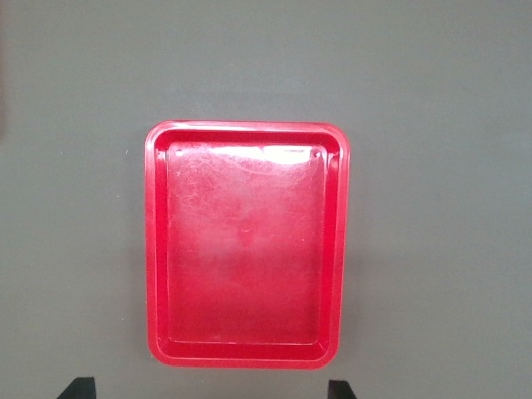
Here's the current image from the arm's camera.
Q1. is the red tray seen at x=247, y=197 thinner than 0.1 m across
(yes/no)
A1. No.

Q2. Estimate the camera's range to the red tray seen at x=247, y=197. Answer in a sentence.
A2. The camera is 0.540 m from the red tray seen at x=247, y=197.

